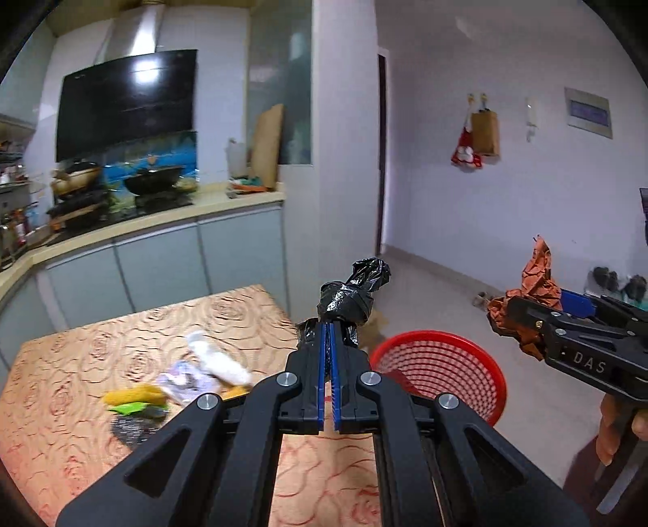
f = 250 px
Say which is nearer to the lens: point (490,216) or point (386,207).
point (490,216)
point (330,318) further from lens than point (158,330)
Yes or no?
no
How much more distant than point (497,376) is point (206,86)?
0.792 m
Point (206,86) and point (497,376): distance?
1.751 m
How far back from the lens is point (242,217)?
0.993 m
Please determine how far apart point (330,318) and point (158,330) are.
0.377 m
